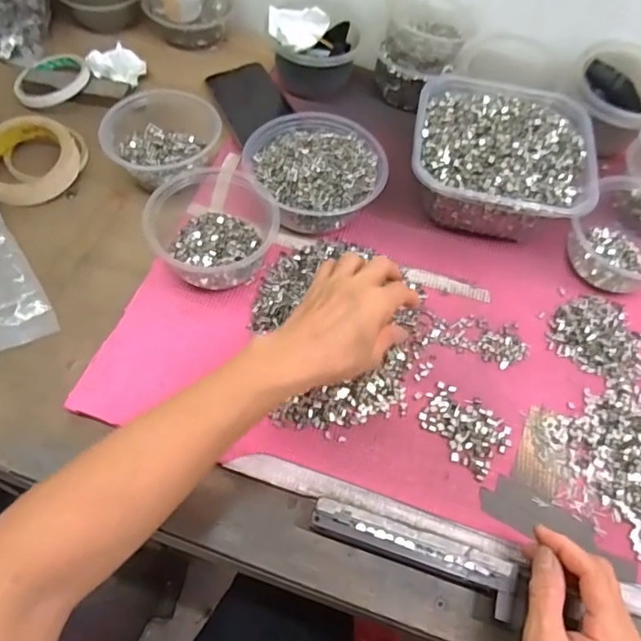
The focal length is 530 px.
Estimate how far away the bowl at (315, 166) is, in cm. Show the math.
Edges: (241, 166), (389, 166)
Real size ~ 15.0 cm
Apparent size = 389 - 241 = 148 px
Depth = focal length * real size / apparent size = 530 * 15.0 / 148 = 53.7 cm
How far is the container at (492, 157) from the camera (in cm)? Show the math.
Edges: (410, 158), (596, 157)
Real size ~ 19.3 cm
Apparent size = sqrt((596 - 410)**2 + (158 - 157)**2) = 186 px
Depth = focal length * real size / apparent size = 530 * 19.3 / 186 = 55.0 cm
